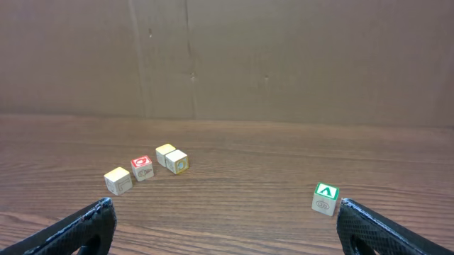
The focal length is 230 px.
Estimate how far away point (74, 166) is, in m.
0.457
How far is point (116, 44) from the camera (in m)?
0.604
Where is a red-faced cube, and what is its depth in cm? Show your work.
Pixel: (140, 163)
Edges: (139, 158), (146, 179)
Apparent span = sqrt((146 - 139)^2 + (179 - 158)^2) = 22 px
True span: about 3.9 cm
Depth = focal length * true span / apparent span = 230 * 3.9 / 22 = 40.8 cm
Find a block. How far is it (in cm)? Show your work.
Pixel: (323, 201)
Edges: (321, 212), (328, 185)
Apparent span = sqrt((328 - 321)^2 + (212 - 185)^2) = 28 px
True span: about 4.1 cm
Depth = focal length * true span / apparent span = 230 * 4.1 / 28 = 33.7 cm
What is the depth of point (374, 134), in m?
0.547
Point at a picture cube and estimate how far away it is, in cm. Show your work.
Pixel: (177, 161)
Edges: (173, 151), (180, 172)
Apparent span = sqrt((180 - 173)^2 + (172 - 151)^2) = 22 px
True span: about 4.2 cm
Depth = focal length * true span / apparent span = 230 * 4.2 / 22 = 43.9 cm
